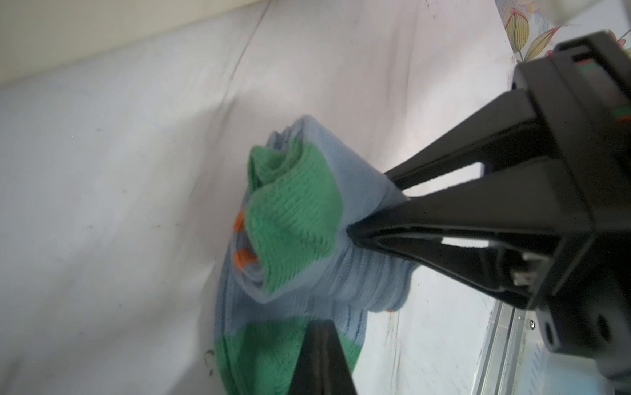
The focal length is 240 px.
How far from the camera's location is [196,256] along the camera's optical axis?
0.342ft

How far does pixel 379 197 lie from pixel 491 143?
0.044 metres

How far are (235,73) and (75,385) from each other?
128 mm

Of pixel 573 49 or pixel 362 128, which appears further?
pixel 362 128

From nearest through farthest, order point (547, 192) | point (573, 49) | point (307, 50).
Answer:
point (547, 192)
point (573, 49)
point (307, 50)

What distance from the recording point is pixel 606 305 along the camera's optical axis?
0.074 meters

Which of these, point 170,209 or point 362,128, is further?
point 362,128

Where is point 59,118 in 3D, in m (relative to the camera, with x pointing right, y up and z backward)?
(-0.088, 0.025, -0.086)

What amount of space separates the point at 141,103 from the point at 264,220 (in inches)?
2.84

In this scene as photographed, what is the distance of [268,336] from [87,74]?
11.9 cm

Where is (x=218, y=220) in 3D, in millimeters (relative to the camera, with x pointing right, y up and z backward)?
(-43, -9, -111)

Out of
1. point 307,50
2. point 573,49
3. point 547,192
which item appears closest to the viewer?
point 547,192

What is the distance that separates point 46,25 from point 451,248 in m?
0.161

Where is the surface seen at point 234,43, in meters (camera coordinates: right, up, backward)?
(-0.042, 0.074, -0.127)

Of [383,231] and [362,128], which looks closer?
[383,231]

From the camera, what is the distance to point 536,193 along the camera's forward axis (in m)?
0.067

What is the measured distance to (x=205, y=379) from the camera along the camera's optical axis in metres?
0.101

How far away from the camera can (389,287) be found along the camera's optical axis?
121 mm

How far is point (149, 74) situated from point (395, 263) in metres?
0.136

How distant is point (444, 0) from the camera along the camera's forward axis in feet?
0.965

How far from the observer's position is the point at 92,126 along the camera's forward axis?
0.090m

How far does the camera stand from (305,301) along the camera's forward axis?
0.118m

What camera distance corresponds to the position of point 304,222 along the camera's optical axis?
0.080 meters
